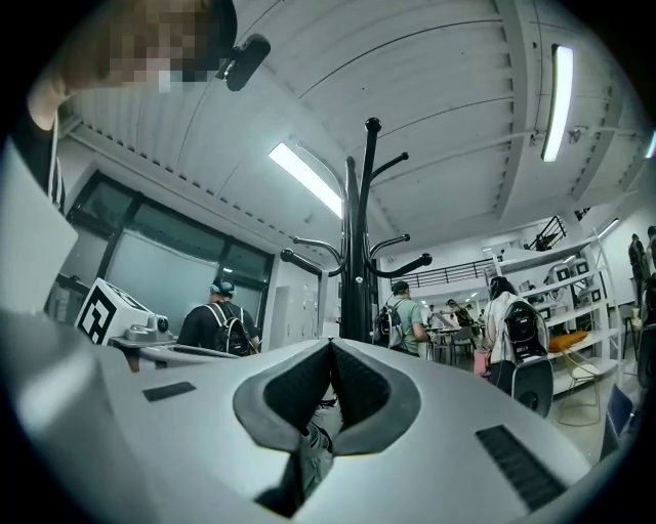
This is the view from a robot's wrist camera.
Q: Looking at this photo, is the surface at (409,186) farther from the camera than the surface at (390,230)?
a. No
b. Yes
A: a
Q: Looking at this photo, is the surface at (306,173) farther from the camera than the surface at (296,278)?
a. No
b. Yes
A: a
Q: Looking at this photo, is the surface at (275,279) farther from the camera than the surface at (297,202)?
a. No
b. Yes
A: b
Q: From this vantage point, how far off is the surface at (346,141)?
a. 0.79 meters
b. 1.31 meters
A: b
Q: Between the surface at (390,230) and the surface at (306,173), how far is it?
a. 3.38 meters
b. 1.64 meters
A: b
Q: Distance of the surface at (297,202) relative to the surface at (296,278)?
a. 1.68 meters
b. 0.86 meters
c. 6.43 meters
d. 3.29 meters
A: a
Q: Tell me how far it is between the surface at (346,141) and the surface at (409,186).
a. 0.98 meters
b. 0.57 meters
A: a
